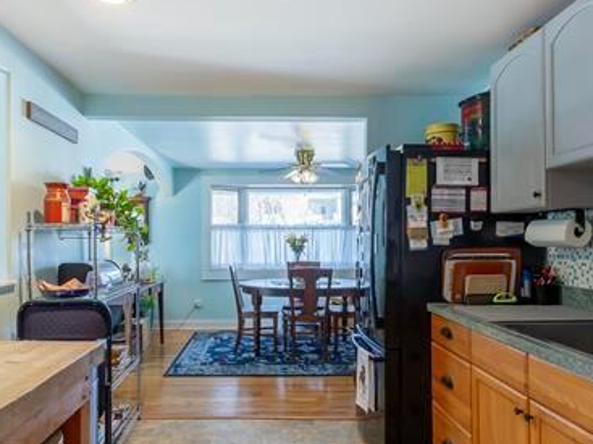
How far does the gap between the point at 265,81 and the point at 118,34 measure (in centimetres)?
98

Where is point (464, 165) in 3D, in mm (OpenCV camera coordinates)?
(852, -284, 2350)

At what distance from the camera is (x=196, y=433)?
104 inches

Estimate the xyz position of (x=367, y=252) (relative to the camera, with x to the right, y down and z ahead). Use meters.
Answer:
(0.41, 0.19, 2.66)

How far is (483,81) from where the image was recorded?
120 inches

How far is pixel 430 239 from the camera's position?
230cm

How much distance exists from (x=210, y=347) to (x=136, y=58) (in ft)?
10.6

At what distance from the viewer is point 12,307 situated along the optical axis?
2.14 meters

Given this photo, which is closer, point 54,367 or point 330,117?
point 54,367

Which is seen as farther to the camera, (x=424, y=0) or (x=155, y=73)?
(x=155, y=73)

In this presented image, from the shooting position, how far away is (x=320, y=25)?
7.18ft

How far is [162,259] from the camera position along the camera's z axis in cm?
597

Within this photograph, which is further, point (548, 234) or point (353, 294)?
point (353, 294)

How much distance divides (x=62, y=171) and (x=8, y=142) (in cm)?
60

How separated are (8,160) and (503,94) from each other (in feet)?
8.24

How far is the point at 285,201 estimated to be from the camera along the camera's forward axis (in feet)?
20.2

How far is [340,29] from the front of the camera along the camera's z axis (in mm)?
2246

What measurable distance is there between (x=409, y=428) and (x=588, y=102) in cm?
167

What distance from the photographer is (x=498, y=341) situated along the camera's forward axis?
168 cm

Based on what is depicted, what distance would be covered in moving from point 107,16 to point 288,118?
145cm

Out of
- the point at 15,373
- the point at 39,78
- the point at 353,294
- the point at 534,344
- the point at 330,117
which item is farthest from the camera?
the point at 353,294

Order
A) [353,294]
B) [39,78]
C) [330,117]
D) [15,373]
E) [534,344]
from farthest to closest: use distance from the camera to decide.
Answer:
[353,294], [330,117], [39,78], [534,344], [15,373]

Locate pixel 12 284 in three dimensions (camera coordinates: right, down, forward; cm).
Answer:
(-146, 32, 213)
